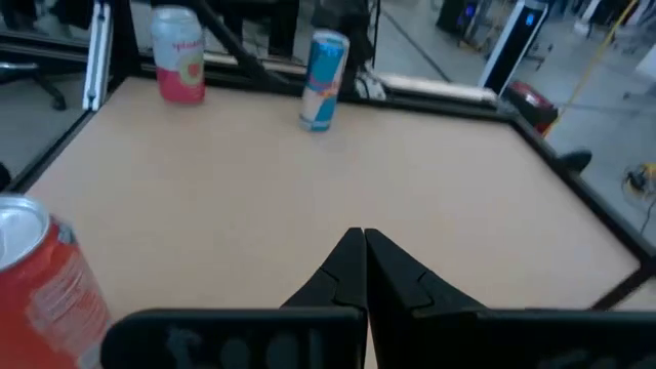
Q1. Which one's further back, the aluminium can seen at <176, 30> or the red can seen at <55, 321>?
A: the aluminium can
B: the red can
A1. A

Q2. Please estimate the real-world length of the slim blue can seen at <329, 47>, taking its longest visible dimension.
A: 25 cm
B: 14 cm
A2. B

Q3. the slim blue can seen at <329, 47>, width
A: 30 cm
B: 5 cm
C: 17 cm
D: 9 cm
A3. B

